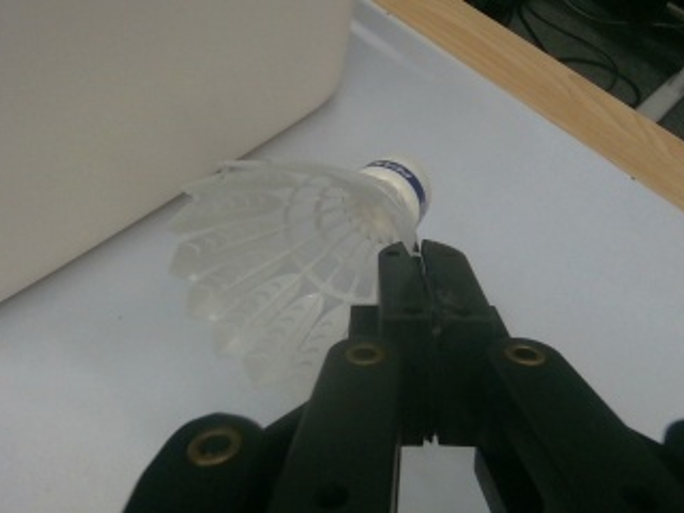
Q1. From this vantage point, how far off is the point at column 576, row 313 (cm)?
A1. 22 centimeters

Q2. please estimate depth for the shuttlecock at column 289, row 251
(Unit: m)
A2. 0.15 meters

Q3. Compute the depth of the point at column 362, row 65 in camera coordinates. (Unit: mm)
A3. 295 millimeters

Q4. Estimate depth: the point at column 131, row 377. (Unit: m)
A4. 0.18 meters

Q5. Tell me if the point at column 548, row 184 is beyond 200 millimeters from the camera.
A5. yes

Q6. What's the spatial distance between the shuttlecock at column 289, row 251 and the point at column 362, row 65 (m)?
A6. 0.19 meters

